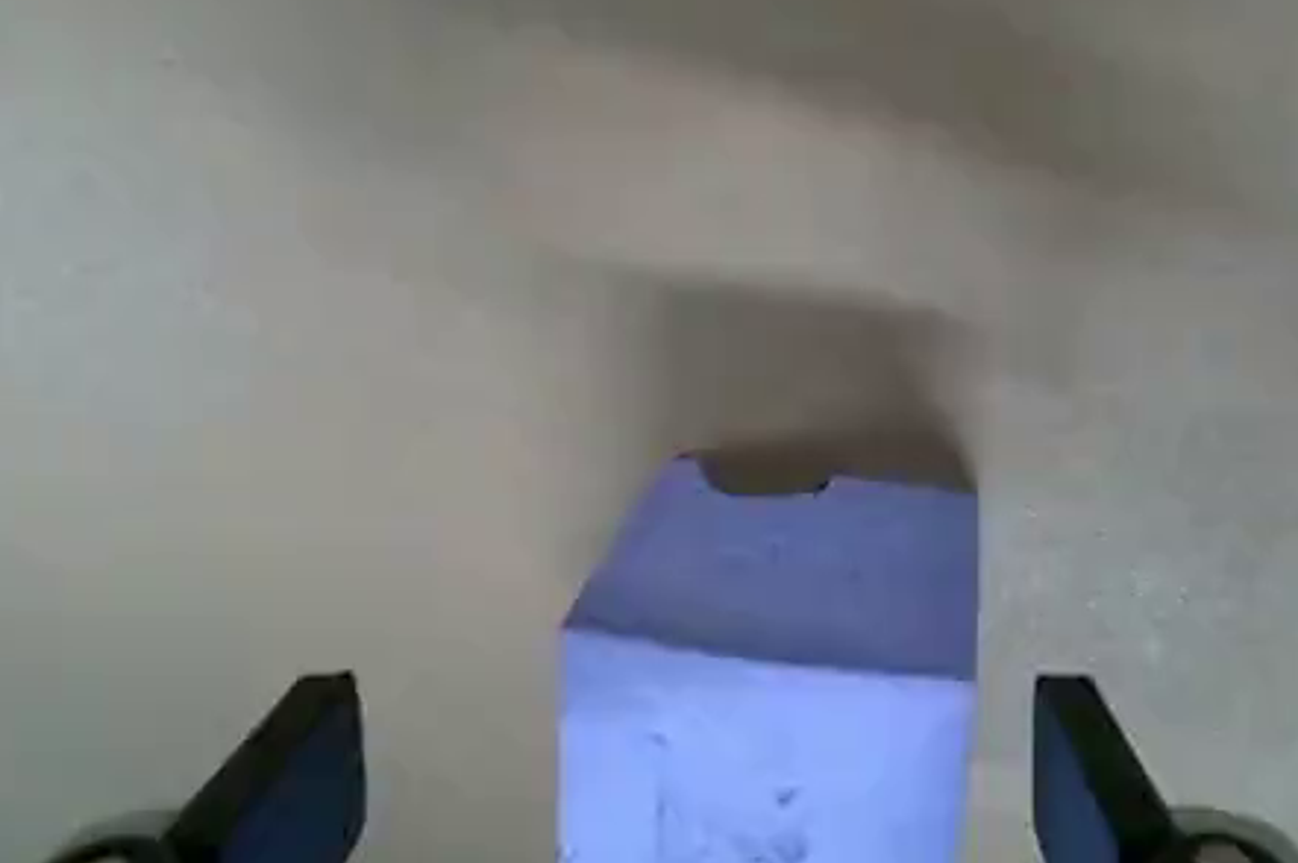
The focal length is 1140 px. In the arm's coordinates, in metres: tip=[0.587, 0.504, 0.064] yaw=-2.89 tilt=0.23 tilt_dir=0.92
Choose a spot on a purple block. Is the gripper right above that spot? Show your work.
Purple block: at (770, 779)
Going straight down, the gripper lands at: (708, 684)
Gap right in the picture ≈ 0.011 m
Gap up in the picture ≈ -0.006 m
Picture right, in the arm's axes = (cos(yaw), sin(yaw)) = (cos(-2.89), sin(-2.89)) = (-0.969, -0.249)
Picture up, in the arm's axes = (-sin(yaw), cos(yaw)) = (0.249, -0.969)
Move = gap right × picture right + gap up × picture up = 0.011 × (-0.969, -0.249) + (-0.006) × (0.249, -0.969) = (-0.012, 0.003) m
Goal = tip + move = (0.587, 0.504) + (-0.012, 0.003) = (0.575, 0.507) m
Length of the move = √((-0.012)² + 0.003²) = 0.012 m
Lined up (within 0.02 m)? 0.012 < 0.02, so yes
